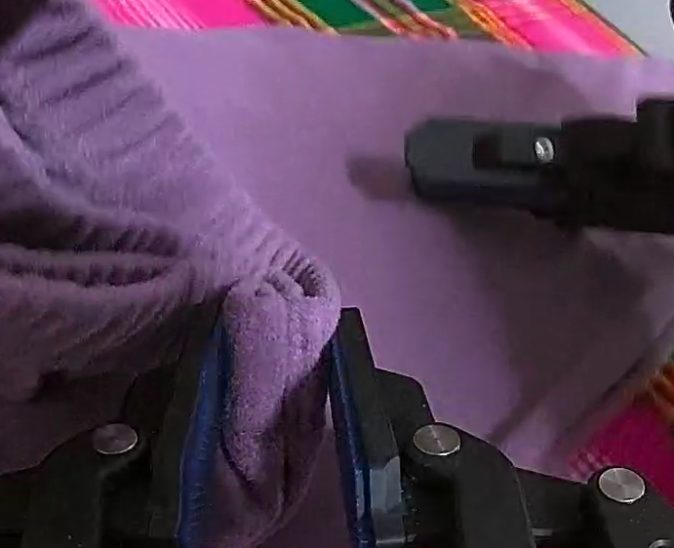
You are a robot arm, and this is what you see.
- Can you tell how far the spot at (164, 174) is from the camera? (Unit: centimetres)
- 12.2 centimetres
